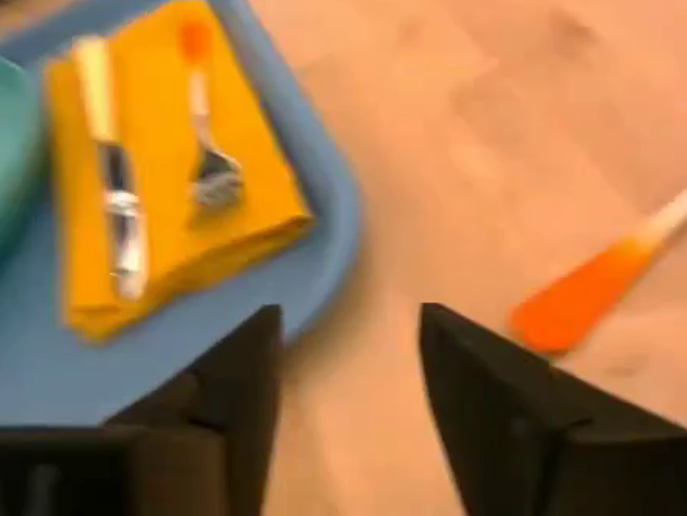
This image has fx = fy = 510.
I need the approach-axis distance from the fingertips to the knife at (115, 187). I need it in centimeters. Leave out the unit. 15.6
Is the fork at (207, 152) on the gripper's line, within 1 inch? no
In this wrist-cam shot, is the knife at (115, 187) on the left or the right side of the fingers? left
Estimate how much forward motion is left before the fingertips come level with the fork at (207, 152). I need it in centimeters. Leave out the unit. 15.3
